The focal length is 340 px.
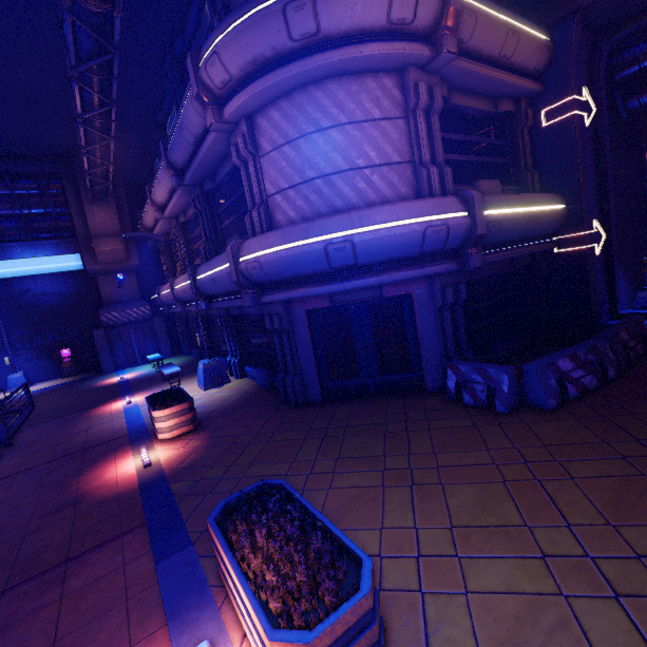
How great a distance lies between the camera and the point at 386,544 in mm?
4239

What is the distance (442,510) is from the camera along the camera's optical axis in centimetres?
462

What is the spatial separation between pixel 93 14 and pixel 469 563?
12387 mm

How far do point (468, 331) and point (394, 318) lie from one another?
248cm

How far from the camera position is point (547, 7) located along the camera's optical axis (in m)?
9.21

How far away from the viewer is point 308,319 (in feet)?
30.2

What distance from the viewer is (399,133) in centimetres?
781

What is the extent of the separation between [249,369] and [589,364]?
10505 millimetres

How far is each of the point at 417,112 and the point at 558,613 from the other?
886cm

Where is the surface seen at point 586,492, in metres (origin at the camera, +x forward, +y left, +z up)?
(4.47, -3.47, -2.23)

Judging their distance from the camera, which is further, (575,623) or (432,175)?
(432,175)

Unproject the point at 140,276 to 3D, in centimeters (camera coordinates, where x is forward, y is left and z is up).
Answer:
(2520, 1361, 356)

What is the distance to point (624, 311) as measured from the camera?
37.6 ft

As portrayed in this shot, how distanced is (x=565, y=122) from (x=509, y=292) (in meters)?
5.10

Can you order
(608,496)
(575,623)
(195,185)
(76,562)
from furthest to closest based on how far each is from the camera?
(195,185), (76,562), (608,496), (575,623)

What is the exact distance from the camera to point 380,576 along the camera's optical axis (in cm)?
381

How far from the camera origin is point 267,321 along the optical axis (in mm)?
9726

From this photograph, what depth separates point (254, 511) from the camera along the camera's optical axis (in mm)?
3839

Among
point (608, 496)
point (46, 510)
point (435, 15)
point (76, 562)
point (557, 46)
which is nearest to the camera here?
point (608, 496)

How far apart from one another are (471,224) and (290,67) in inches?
202

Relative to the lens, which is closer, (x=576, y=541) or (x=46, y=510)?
(x=576, y=541)

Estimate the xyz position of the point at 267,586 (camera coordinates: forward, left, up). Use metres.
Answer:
(3.11, 0.51, -2.40)

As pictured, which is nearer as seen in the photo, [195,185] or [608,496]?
[608,496]
